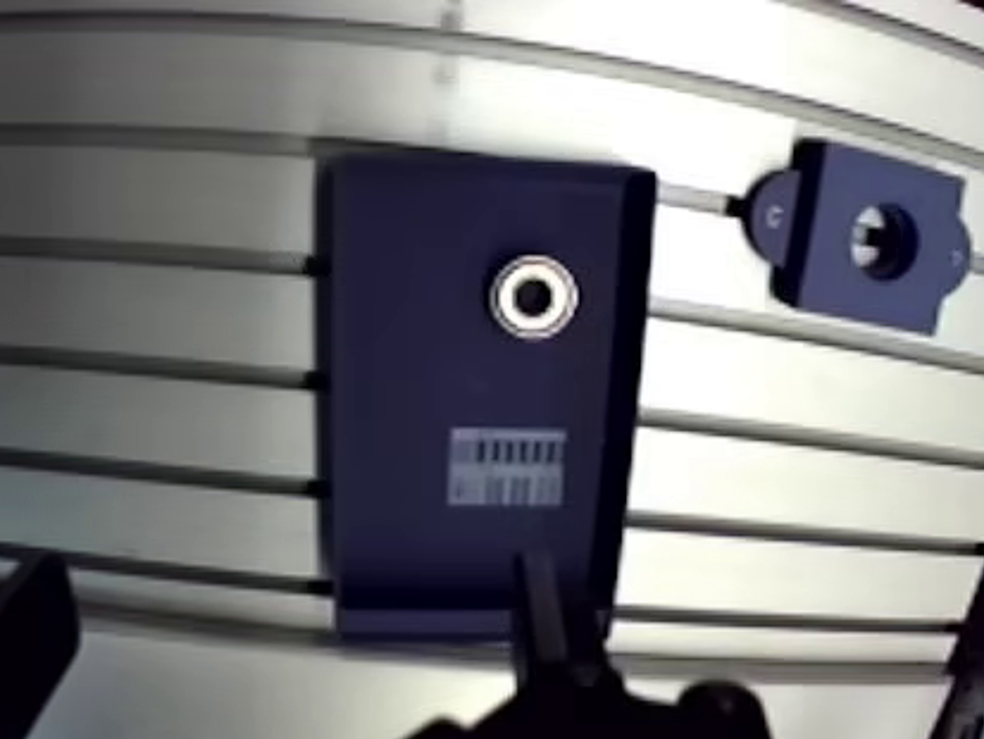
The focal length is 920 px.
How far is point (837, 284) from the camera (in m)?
0.360
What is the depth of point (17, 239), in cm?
36.4
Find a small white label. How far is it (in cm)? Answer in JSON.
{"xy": [506, 461], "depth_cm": 40.2}
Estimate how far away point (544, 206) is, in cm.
36.3
